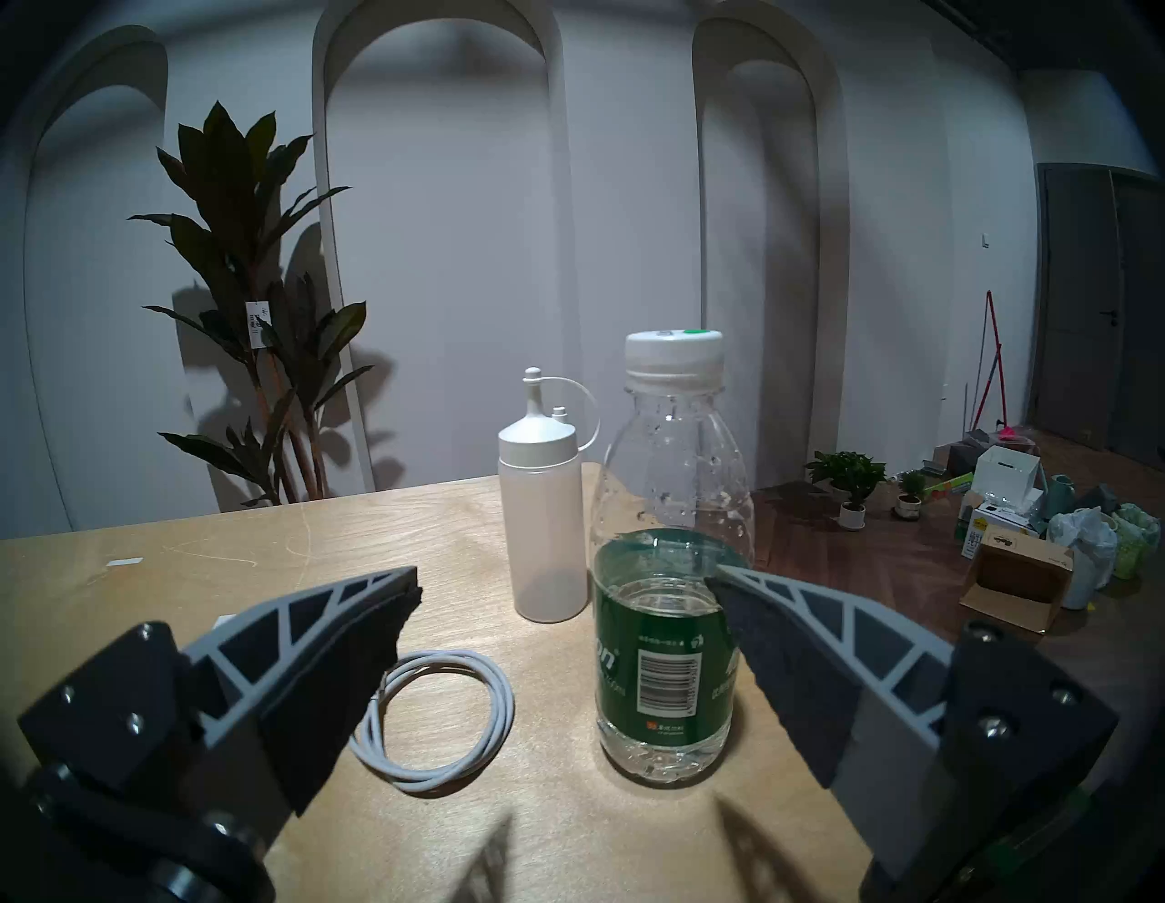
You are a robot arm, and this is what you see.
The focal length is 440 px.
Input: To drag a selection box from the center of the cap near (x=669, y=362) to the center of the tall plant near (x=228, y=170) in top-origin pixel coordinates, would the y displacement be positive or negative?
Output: negative
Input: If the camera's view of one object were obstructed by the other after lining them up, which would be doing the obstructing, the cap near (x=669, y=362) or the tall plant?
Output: the cap
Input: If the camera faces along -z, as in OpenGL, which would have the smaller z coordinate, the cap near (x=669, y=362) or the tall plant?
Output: the tall plant
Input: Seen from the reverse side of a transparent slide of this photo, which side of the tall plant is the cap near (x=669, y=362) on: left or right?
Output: left
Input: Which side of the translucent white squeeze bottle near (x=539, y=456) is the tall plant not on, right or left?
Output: right
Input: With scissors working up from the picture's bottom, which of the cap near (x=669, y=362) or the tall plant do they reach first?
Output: the cap
